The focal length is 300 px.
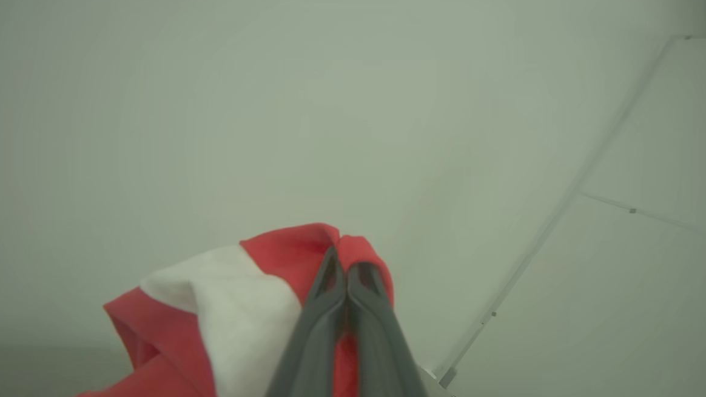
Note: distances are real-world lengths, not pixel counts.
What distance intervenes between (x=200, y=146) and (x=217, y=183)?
0.235ft

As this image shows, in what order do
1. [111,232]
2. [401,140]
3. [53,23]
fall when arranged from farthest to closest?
[401,140] → [111,232] → [53,23]

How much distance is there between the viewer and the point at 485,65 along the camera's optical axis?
673 millimetres

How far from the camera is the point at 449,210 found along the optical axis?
2.632 feet

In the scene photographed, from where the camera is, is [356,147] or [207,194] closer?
[207,194]

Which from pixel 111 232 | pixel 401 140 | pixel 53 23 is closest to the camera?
pixel 53 23

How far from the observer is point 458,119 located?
2.298ft

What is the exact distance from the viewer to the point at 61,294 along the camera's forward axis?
473mm

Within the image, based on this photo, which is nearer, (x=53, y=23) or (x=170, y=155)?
(x=53, y=23)

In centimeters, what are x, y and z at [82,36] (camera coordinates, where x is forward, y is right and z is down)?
(38.1, -35.8, -21.5)

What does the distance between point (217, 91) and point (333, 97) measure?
0.662ft

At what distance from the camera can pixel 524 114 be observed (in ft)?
2.59

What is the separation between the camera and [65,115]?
1.314 ft

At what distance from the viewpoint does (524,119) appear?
2.622 ft

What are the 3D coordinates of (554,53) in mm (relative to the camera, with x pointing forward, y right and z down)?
(748, 482, -350)

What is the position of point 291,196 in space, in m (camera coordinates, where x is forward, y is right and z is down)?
(0.611, -0.129, -0.004)

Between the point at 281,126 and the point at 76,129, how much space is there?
0.30 m

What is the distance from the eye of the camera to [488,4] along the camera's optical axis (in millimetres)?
618

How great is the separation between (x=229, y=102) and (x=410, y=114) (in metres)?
0.35

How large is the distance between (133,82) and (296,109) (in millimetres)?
248

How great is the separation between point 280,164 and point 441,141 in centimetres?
37.1

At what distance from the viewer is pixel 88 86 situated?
403 millimetres

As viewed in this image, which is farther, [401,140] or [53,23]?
[401,140]
